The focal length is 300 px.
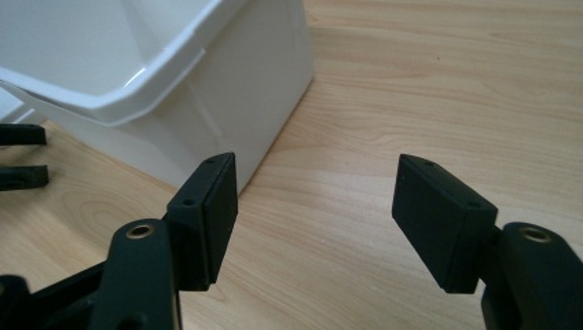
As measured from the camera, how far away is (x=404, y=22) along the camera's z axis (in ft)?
0.97

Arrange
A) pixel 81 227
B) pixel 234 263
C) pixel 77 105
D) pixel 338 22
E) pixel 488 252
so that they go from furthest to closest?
pixel 338 22 → pixel 81 227 → pixel 234 263 → pixel 77 105 → pixel 488 252

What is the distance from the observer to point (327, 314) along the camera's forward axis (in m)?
0.18

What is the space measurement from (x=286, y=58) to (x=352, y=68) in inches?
3.30

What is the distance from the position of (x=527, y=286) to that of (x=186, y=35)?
14.7 cm

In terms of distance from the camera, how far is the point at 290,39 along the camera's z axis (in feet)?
0.72

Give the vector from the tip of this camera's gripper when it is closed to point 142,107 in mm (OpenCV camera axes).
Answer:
(-73, -31, 16)

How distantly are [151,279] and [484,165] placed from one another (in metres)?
0.22

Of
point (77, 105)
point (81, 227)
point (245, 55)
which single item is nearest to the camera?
point (77, 105)

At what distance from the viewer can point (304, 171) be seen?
0.23m

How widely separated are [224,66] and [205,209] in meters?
0.12

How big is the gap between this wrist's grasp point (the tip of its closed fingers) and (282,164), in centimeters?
13.2

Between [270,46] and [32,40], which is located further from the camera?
[32,40]

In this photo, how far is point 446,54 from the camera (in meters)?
0.26

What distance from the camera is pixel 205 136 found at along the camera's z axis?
176 millimetres

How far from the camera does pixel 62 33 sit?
0.28 meters

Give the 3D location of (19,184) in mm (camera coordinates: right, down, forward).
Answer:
(-250, 19, 274)

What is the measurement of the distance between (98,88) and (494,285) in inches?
14.58

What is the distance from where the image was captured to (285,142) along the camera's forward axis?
254 millimetres

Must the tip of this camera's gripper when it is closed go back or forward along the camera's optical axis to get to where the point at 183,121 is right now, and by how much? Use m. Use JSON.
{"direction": "forward", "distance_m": 0.043}

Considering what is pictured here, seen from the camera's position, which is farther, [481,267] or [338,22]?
[338,22]

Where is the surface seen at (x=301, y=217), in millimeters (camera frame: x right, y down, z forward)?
(8, 38, 215)

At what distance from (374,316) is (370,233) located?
0.164 ft

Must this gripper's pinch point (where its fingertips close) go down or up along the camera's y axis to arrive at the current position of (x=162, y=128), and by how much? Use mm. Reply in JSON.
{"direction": "up", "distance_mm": 24}

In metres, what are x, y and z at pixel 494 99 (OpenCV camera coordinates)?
(0.156, -0.050, 0.227)

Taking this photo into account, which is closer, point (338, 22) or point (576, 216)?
point (576, 216)

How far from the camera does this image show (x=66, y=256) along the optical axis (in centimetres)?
24.3
